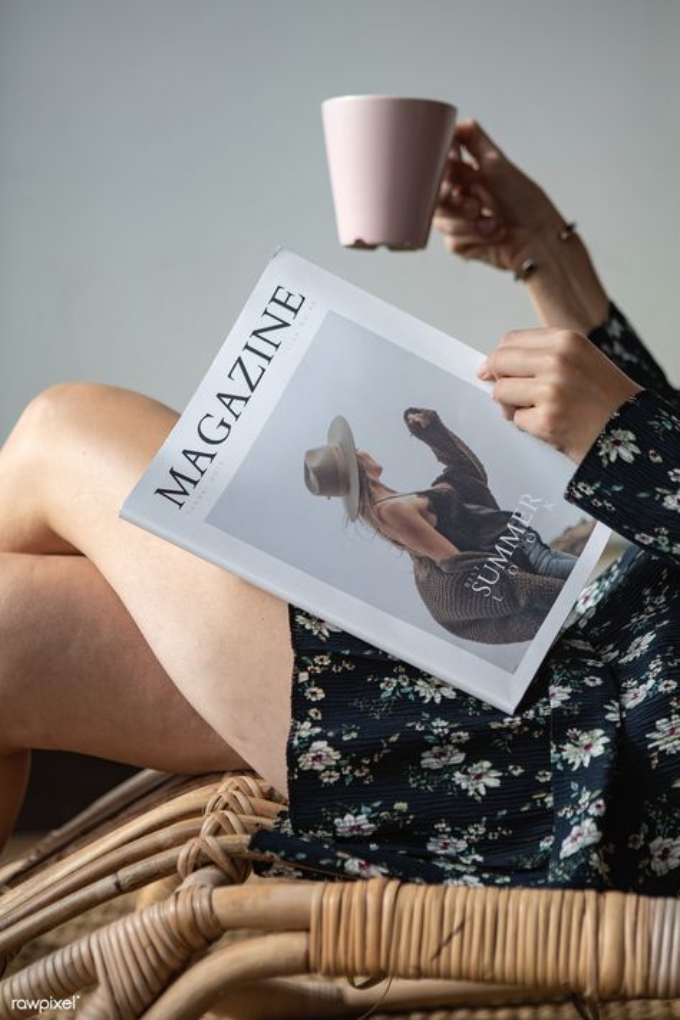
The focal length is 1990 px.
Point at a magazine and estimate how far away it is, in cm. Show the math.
Pixel: (375, 485)
Edge pixels: (215, 360), (560, 627)
Apparent size = √((560 - 215)² + (627 - 360)²) = 436 px
Real size ≈ 27.0 cm
Depth = focal length × real size / apparent size = 1990 × 27.0 / 436 = 123.2 cm
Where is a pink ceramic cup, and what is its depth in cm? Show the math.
Pixel: (386, 167)
Edge pixels: (382, 243), (389, 96)
Apparent size = √((389 - 382)² + (243 - 96)²) = 147 px
Real size ≈ 10.0 cm
Depth = focal length × real size / apparent size = 1990 × 10.0 / 147 = 135.4 cm
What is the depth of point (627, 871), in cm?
122.3
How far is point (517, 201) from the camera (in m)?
1.628
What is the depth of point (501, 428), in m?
1.255
